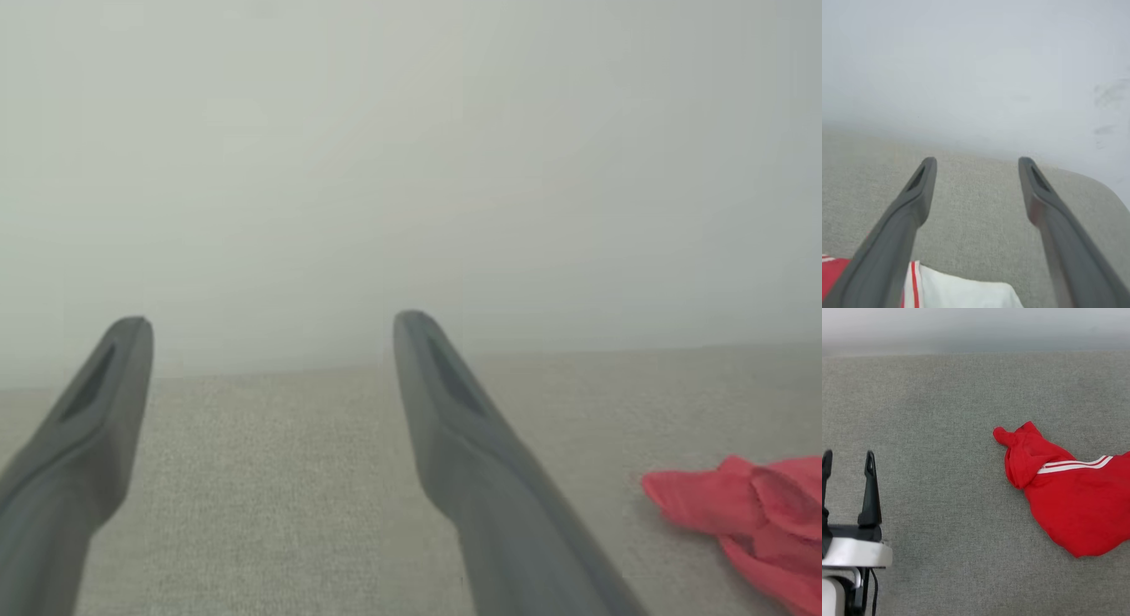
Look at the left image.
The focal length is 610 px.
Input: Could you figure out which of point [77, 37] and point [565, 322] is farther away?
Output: Point [565, 322]
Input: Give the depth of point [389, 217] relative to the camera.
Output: About 599 mm
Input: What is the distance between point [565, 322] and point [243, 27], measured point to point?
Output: About 440 mm
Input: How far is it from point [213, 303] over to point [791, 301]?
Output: About 627 mm
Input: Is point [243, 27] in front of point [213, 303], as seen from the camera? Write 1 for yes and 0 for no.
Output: 1
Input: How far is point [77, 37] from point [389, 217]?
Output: About 325 mm
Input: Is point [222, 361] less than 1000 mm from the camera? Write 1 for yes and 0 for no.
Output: 1
